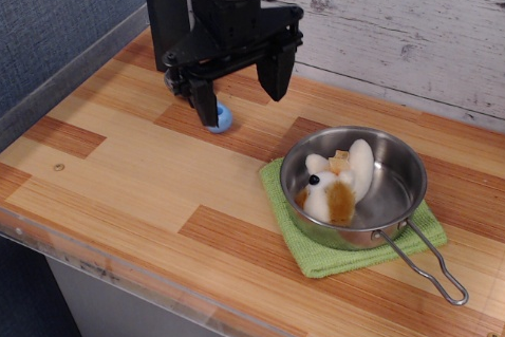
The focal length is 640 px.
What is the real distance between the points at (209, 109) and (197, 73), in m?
0.030
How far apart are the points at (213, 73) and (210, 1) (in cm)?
5.2
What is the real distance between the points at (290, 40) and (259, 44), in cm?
2.1
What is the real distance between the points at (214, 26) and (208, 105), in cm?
5.4
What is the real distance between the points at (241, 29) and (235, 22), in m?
0.008
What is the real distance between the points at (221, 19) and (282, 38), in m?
0.060
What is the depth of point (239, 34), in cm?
40.5
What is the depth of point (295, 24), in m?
0.439
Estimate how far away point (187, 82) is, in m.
0.419
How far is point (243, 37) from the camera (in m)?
0.409
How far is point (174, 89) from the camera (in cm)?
41.8
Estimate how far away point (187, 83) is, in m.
0.421
